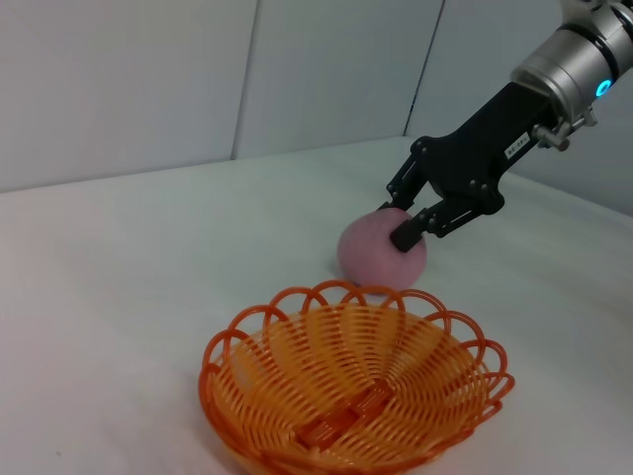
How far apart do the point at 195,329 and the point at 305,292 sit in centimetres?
7.2

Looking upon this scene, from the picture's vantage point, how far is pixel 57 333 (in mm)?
327

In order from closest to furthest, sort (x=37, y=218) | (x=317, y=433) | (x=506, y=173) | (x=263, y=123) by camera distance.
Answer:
(x=317, y=433) < (x=37, y=218) < (x=263, y=123) < (x=506, y=173)

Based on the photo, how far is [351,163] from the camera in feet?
2.428

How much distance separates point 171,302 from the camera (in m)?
0.377

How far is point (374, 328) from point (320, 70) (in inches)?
16.45

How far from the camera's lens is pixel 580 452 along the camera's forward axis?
32.6 centimetres

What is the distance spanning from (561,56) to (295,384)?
266mm

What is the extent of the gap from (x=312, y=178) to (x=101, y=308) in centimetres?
34.3

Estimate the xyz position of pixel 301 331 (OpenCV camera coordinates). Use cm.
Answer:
(-0.5, 5.0, 32.9)

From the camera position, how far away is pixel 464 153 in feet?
1.310

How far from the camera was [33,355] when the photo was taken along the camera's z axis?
1.007 ft

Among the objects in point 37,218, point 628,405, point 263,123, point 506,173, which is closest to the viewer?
point 628,405

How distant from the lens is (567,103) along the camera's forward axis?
1.265 feet

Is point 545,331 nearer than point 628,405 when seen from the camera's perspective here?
No

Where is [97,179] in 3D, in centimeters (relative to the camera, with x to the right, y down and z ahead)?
(-18.5, -5.3, 53.0)

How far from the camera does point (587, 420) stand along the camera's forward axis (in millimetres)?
354

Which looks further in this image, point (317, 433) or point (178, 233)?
point (178, 233)

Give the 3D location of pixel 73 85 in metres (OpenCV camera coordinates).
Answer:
(-0.183, -0.120, 0.471)

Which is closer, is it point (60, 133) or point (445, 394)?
point (445, 394)

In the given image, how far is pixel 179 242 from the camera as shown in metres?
0.452

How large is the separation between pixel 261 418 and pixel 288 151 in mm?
467

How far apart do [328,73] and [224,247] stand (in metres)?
0.326
